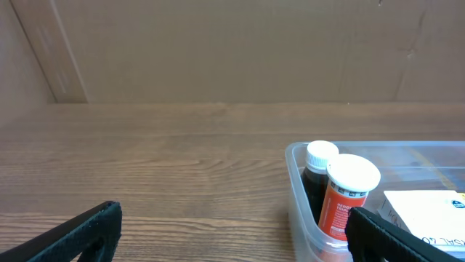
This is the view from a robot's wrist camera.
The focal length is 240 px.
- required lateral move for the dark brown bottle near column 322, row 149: right
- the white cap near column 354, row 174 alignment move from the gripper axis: 3.2 in to the right, then 0.9 in down
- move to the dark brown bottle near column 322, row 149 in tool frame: 3.3 in to the right, then 1.7 in down, then 4.9 in forward
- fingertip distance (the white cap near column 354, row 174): 4.0 in
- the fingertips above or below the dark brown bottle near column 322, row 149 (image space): below
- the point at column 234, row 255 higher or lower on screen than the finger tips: lower
